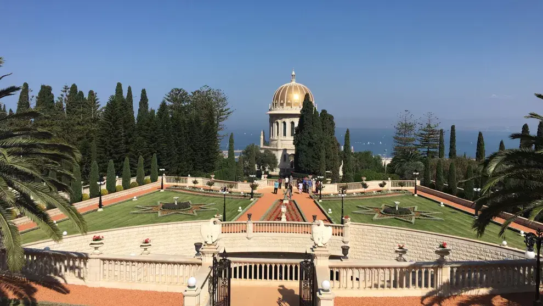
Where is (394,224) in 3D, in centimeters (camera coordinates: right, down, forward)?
(804, 469, 2895)

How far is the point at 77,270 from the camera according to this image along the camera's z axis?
13.2 metres

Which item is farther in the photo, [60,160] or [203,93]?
[203,93]

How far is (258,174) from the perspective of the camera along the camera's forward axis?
7312cm

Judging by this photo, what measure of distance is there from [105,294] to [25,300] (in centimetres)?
200

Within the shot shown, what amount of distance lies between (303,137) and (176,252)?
3201 centimetres

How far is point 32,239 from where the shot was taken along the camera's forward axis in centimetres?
2305

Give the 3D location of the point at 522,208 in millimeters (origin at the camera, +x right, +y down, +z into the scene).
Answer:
(6826, 1504, 12039)

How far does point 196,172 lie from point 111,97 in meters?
12.5

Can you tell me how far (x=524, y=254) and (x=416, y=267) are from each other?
26.7ft

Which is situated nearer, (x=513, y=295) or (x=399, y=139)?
(x=513, y=295)

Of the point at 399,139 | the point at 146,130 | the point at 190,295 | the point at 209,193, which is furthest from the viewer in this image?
the point at 399,139

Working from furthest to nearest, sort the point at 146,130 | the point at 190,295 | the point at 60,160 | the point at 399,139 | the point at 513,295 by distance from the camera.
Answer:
the point at 399,139, the point at 146,130, the point at 60,160, the point at 513,295, the point at 190,295

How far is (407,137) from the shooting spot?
75875 millimetres

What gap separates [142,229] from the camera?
2528 centimetres

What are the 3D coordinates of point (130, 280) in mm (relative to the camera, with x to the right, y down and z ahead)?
(-4184, 3770, 13141)

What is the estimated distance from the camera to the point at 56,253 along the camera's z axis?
12977 millimetres

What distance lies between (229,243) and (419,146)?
5605 centimetres

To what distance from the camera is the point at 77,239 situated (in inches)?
894

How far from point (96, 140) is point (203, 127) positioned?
1498 cm

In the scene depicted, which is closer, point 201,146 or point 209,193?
point 209,193

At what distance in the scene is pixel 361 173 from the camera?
52625 millimetres

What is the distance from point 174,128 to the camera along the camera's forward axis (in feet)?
174
